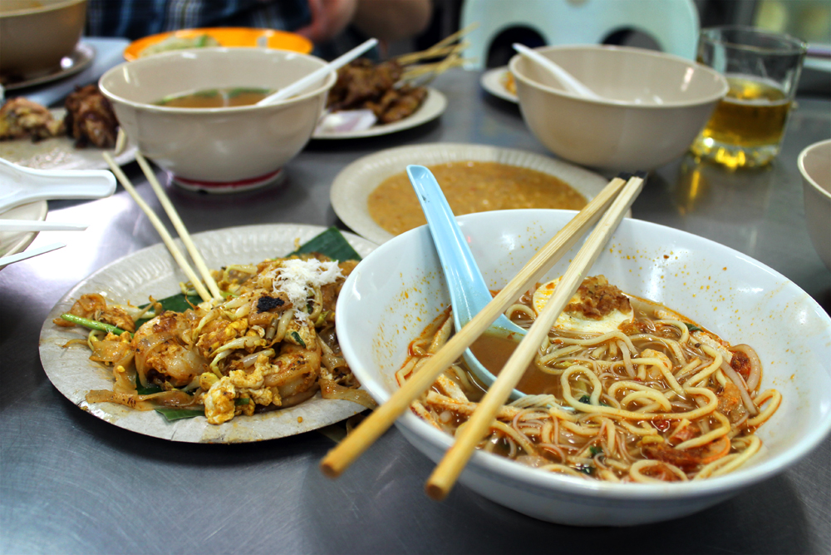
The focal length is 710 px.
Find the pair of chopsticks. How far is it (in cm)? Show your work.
Position in the image: (478, 325)
Edges: (338, 475), (645, 175)
Apparent size = sqrt((645 - 338)**2 + (475 - 175)**2) = 429 px
True size ~ 17.6 cm
Depth = focal length * true size / apparent size = 710 * 17.6 / 429 = 29.1 cm
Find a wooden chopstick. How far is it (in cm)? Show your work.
Position in the image: (528, 349)
Edges: (431, 496), (638, 179)
Apparent size = sqrt((638 - 431)**2 + (496 - 179)**2) = 379 px
True size ~ 15.2 cm
Depth = focal length * true size / apparent size = 710 * 15.2 / 379 = 28.5 cm
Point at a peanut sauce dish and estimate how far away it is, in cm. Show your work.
Position in the image: (459, 183)
Edges: (330, 193), (599, 175)
Apparent size = sqrt((599 - 330)**2 + (193 - 175)**2) = 270 px
True size ~ 22.8 cm
Depth = focal length * true size / apparent size = 710 * 22.8 / 270 = 60.0 cm
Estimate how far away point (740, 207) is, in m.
0.609
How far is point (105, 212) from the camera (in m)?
0.570
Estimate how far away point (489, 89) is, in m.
0.826
